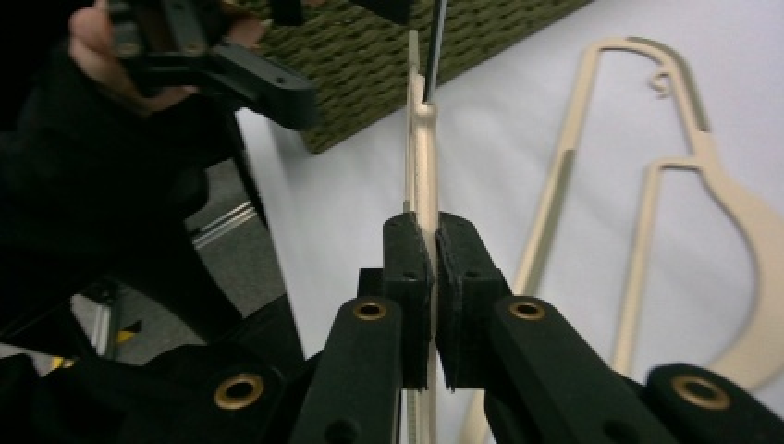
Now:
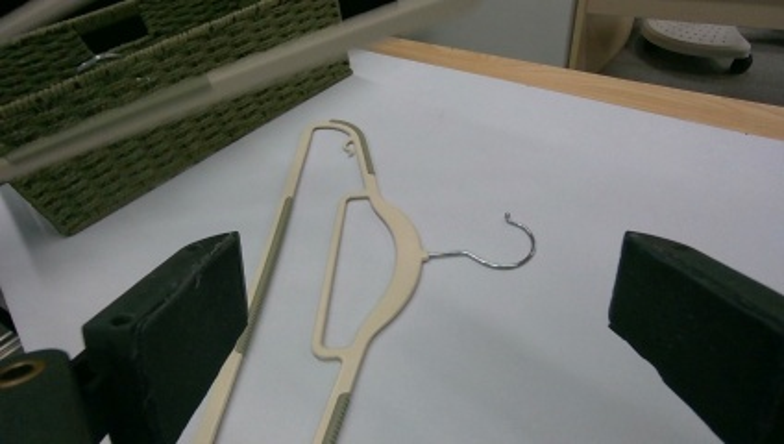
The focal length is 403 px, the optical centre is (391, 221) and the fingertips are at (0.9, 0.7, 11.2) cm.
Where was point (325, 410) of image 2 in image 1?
out of view
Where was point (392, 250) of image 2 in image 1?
[748, 266]
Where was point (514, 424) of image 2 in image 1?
out of view
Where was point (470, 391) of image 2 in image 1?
out of view
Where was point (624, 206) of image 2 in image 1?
out of view
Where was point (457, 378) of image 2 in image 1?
out of view
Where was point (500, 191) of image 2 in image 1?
out of view
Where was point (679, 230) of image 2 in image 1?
out of view
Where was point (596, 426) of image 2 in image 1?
out of view
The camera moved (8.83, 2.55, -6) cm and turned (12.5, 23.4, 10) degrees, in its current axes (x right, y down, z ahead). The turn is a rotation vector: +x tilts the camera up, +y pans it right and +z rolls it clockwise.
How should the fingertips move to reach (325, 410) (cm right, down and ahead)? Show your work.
In image 1: out of view, so can't triangulate
Depth by eye ≈ 22.0 cm
Right of the camera = (x − centre x) × depth / focal length = (325 − 391) × 22.0 / 403 = -3.6 cm
Down from the camera = (y − centre y) × depth / focal length = (410 − 221) × 22.0 / 403 = 10.3 cm
From the fingertips = (right, down, depth) − fingertips = (-3.6, 10.3, 22.0) − (0.9, 0.7, 11.2) = (-4.5, 9.6, 10.8) cm
Would the fingertips close on that exact spot? no
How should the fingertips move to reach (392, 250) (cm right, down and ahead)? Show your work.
In image 1: (748, 266)
Lens distortion: small
With the camera's turn undone = (748, 266) rotated by (-12.5, -23.4, -10) degrees = (538, 300)
Parallax in x = 538 − 392 = 146 px
Pixels from centre = 538 − 391 = 147 px
Depth = (focal length × move right − pixels from centre × move ahead) / parallax = (403 × 8.83 − 147 × (-6)) / 146 = (3558.49 − (-882)) / 146 = 4440.49 / 146 = 30.4 cm
Right of the camera = (x − centre x) × depth / focal length = (392 − 391) × 30.4 / 403 = 0.1 cm
Down from the camera = (y − centre y) × depth / focal length = (250 − 221) × 30.4 / 403 = 2.2 cm
From the fingertips = (right, down, depth) − fingertips = (0.1, 2.2, 30.4) − (0.9, 0.7, 11.2) = (-0.8, 1.5, 19.2) cm
Would the fingertips close on that exact spot? no
